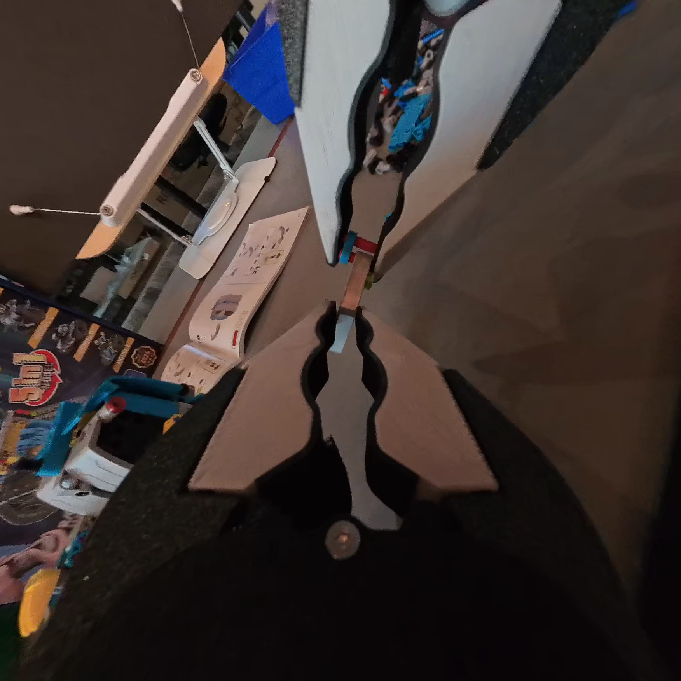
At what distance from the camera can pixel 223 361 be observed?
12.52 inches

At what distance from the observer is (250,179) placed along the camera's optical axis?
520 mm

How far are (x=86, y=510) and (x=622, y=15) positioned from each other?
1.420ft

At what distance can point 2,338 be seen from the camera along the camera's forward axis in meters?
0.336

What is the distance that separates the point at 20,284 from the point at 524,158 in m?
0.512

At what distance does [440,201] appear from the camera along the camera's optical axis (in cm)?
11.3

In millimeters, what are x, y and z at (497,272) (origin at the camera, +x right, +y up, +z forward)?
(90, 39, 175)

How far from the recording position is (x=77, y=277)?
380.1cm

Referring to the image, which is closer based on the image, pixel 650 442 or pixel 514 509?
pixel 514 509

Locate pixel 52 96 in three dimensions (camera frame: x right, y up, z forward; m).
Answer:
(-0.309, 0.263, 0.343)

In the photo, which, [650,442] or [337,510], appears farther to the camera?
[337,510]

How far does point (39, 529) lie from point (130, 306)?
3.679 m

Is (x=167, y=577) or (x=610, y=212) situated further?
(x=610, y=212)

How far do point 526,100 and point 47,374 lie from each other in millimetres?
486

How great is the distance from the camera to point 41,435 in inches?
14.41

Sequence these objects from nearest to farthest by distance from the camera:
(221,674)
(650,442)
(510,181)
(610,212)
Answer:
(221,674), (650,442), (610,212), (510,181)

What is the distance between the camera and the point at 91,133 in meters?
0.358

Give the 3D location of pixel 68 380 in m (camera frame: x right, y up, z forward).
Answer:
(-0.321, -0.047, 0.381)

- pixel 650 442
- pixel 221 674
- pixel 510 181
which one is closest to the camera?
pixel 221 674

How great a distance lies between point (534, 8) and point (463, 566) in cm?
12.7

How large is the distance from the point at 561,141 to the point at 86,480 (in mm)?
320

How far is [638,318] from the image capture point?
12.6 centimetres

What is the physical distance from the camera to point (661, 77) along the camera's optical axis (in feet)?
0.524
